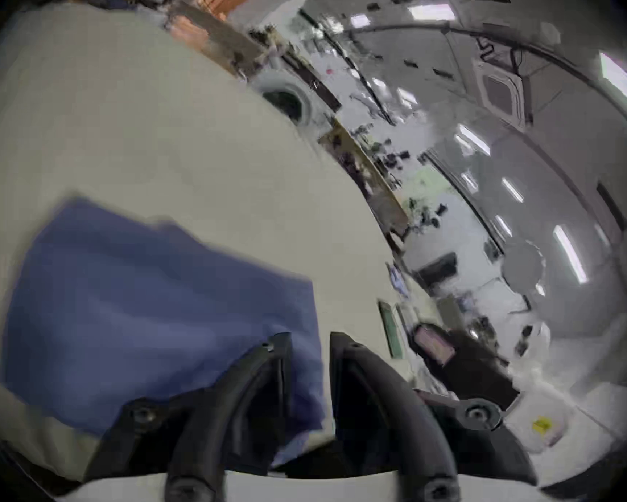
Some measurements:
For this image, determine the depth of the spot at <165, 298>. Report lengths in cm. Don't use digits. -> Thirteen centimetres.
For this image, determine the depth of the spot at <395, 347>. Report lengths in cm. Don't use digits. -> Forty-five centimetres.
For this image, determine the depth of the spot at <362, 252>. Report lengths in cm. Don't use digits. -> Sixty centimetres.
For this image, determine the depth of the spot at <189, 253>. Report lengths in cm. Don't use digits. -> Seventeen centimetres.
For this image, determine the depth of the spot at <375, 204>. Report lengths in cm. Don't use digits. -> Four hundred seventy-six centimetres.
